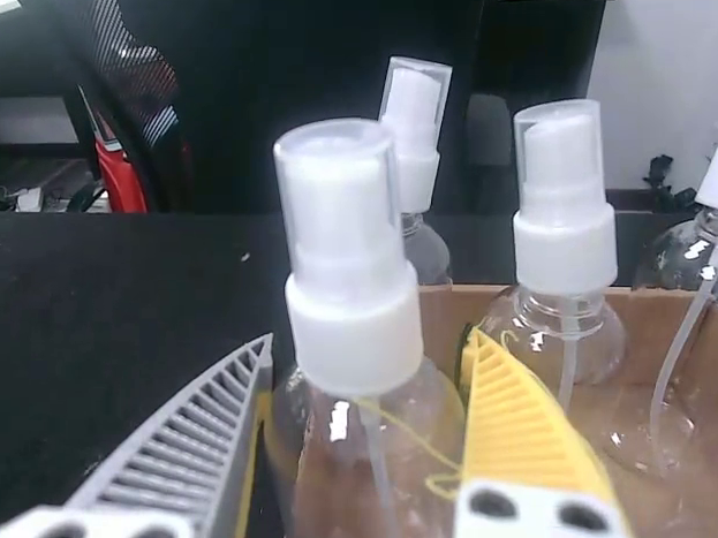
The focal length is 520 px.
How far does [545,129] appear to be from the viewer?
0.12 metres

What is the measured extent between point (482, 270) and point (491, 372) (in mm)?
233

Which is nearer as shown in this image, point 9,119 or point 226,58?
point 226,58

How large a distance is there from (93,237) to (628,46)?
4.923 feet

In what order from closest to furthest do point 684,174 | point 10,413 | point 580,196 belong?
1. point 580,196
2. point 10,413
3. point 684,174

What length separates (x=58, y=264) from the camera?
1.208 ft

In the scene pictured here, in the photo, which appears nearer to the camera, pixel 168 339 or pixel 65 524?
pixel 65 524

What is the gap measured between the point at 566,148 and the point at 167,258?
0.31 metres

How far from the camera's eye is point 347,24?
1.532 feet

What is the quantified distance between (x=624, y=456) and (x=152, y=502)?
20.5 cm

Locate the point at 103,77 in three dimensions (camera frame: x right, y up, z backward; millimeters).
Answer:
(-281, 210, -569)

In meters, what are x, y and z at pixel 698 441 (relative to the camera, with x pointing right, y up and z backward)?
(0.139, -0.071, -0.219)

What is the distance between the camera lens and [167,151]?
2.125 ft

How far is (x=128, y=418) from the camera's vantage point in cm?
25.3

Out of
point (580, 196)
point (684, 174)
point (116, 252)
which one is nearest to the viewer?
point (580, 196)

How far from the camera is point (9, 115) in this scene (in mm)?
1973

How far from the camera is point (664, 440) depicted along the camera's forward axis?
225 millimetres

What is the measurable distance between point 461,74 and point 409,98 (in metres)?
0.39

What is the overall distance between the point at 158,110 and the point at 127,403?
0.44 m

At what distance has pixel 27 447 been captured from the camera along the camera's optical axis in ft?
0.79

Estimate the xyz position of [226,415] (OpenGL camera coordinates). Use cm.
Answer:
(-2.5, -2.8, -10.0)

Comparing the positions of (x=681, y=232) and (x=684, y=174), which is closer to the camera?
(x=681, y=232)

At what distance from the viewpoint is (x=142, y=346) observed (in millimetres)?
295
